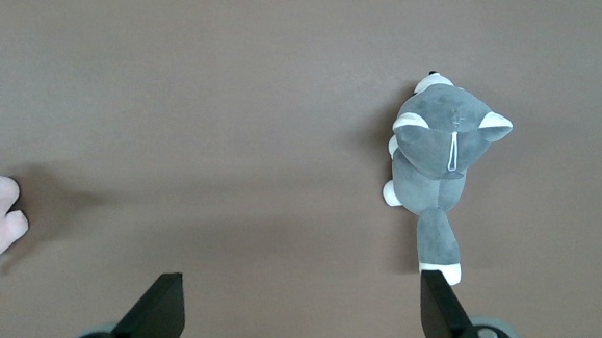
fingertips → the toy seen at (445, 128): 34.1 cm
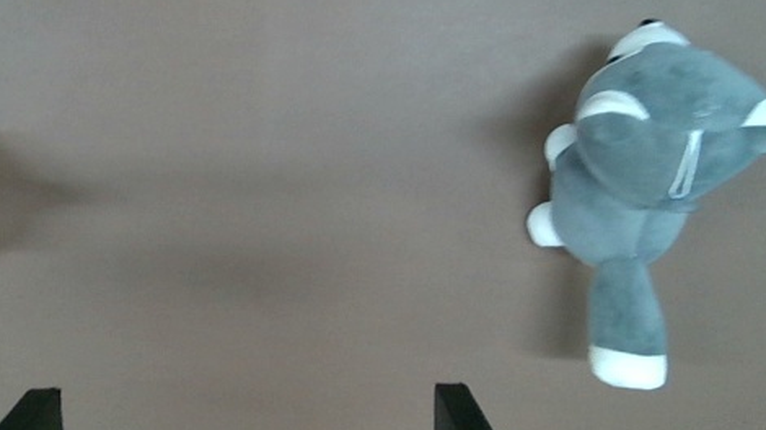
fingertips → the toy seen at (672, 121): 36.8 cm
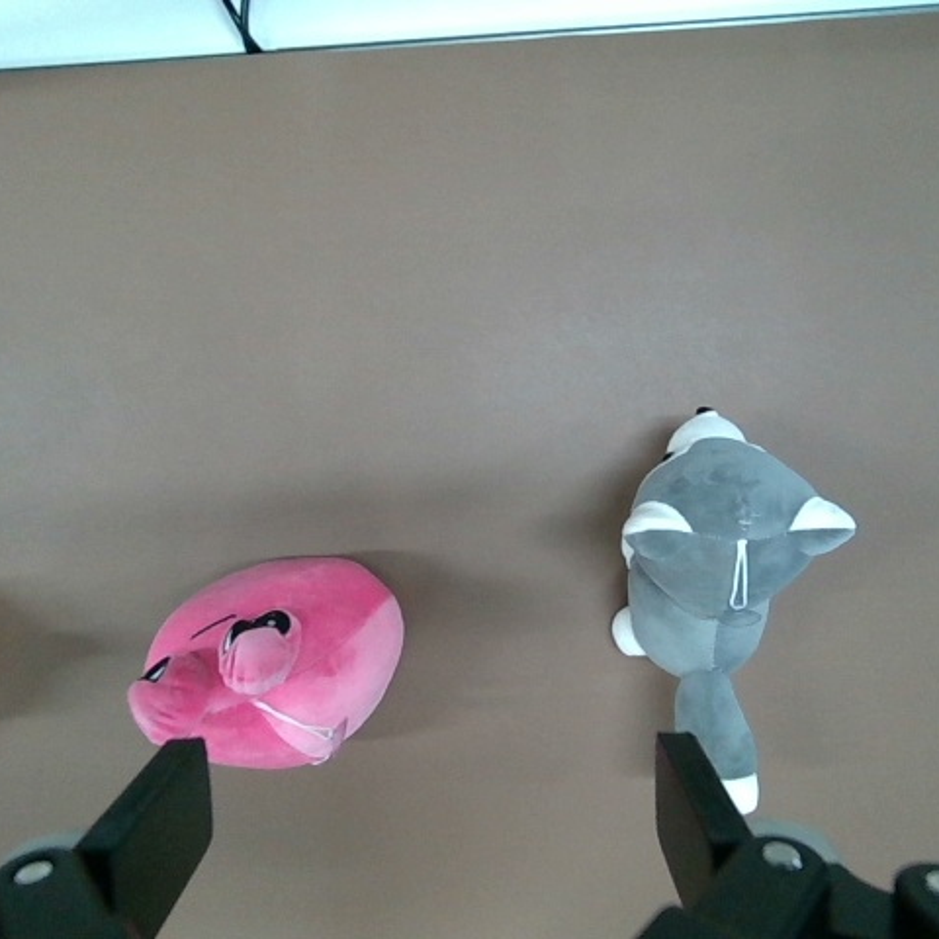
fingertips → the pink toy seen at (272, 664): 30.1 cm
